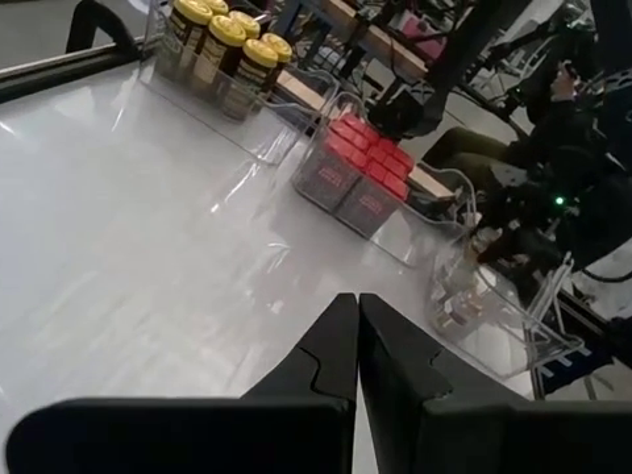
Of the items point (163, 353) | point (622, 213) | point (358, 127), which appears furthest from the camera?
point (358, 127)

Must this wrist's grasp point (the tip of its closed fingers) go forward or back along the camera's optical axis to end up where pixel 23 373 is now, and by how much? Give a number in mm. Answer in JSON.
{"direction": "forward", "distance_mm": 178}

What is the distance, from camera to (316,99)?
0.798 metres

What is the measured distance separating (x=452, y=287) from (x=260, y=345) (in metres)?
0.275

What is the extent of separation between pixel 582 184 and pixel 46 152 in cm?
59.4

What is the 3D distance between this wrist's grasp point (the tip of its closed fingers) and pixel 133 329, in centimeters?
29.1

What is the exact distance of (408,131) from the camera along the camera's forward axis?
2.192 ft

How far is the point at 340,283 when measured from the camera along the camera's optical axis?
514 mm

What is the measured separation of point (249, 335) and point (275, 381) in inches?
13.80

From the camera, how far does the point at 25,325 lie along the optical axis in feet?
1.006

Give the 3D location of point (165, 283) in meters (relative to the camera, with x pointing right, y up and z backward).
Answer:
(-0.137, -0.043, -0.389)

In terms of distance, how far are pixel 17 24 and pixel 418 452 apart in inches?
97.00

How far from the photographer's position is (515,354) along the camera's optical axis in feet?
1.995

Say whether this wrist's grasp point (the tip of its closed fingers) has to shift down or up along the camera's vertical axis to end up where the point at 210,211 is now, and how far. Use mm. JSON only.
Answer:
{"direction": "up", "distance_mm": 49}

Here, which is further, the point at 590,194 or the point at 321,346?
the point at 590,194

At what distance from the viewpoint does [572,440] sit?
0.034 m

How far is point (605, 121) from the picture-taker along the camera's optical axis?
1.584 feet

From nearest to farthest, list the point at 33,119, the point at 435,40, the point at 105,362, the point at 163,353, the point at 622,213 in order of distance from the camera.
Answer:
the point at 105,362, the point at 163,353, the point at 33,119, the point at 622,213, the point at 435,40

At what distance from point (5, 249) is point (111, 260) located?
0.077m

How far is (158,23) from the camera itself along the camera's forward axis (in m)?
0.575

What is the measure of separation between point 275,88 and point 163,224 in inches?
16.19

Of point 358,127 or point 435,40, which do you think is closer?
point 358,127

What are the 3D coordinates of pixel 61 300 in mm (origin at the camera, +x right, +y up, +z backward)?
(-198, -50, -332)

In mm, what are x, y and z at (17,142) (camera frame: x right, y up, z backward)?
(-285, 90, -408)

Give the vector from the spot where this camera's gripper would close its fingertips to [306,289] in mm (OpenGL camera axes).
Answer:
(-23, -38, -370)

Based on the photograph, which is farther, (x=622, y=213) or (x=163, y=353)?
(x=622, y=213)

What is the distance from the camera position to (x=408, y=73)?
1570 millimetres
